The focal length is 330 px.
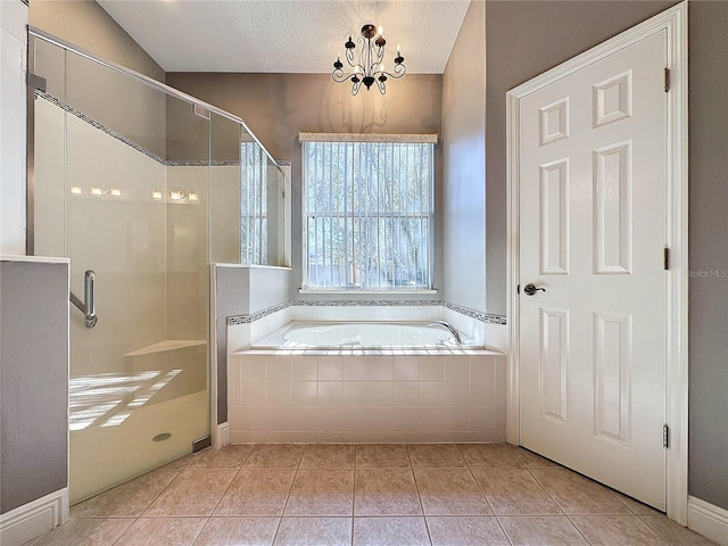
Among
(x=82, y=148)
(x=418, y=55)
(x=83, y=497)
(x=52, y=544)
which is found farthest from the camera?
(x=418, y=55)

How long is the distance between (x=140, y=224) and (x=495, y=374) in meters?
2.13

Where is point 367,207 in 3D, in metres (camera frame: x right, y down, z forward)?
(0.04, -0.59, 2.93)

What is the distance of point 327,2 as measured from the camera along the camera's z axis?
7.09 feet

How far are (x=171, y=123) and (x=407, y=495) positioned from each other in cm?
235

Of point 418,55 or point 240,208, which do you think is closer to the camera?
point 240,208

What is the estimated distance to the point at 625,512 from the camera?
1.31 meters

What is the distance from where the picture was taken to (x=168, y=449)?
5.43ft

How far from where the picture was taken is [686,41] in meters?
1.24

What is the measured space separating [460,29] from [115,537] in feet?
11.1

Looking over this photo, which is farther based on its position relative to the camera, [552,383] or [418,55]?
[418,55]

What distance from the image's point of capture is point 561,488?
57.0 inches

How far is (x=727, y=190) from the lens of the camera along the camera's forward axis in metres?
1.17

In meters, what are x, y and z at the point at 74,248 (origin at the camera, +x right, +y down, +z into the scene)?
(-1.32, -0.11, 1.49)

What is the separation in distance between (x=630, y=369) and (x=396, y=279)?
1797 millimetres

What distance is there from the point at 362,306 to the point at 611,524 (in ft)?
6.72

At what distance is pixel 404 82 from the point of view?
9.54 ft

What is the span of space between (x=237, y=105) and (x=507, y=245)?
2580 millimetres

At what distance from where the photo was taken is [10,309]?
114 centimetres

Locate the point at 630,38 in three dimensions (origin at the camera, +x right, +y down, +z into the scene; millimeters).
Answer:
(1123, -989, 1377)

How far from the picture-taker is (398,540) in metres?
1.16

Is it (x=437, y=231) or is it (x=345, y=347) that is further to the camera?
(x=437, y=231)

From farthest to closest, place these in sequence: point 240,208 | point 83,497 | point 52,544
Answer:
point 240,208 → point 83,497 → point 52,544
